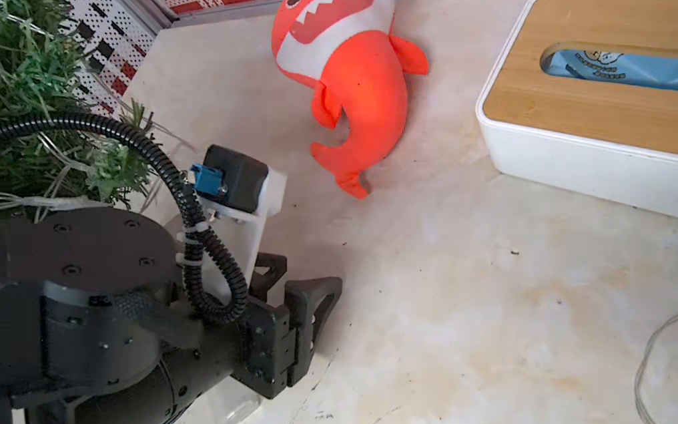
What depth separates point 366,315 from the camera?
0.357 m

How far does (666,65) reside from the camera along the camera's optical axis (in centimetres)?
27.3

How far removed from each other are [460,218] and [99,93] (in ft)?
2.127

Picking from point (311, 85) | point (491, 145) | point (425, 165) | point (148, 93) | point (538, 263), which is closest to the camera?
point (538, 263)

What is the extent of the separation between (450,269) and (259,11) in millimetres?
485

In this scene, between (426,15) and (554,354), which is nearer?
(554,354)

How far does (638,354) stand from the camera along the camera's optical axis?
255 mm

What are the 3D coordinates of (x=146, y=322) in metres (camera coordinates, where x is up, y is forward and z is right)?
(-0.046, 0.204, -0.084)

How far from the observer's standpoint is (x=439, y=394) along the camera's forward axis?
0.989ft

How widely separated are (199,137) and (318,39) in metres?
0.235

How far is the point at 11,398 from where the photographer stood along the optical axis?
0.650 ft

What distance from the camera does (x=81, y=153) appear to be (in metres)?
0.287

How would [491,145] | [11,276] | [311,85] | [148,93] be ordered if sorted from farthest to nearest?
[148,93]
[311,85]
[491,145]
[11,276]

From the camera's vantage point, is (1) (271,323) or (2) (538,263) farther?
(2) (538,263)

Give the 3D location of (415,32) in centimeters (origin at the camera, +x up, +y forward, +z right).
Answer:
(17.6, 48.3, 8.4)

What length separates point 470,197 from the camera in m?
0.361

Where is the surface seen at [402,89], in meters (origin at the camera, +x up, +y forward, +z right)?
(0.101, 0.404, 0.059)

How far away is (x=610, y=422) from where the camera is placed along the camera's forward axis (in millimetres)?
246

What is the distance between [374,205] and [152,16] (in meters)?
0.590

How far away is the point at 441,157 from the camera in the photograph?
1.291 ft

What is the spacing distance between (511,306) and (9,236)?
284mm

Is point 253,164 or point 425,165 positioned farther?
point 425,165

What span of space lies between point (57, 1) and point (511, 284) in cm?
33.4
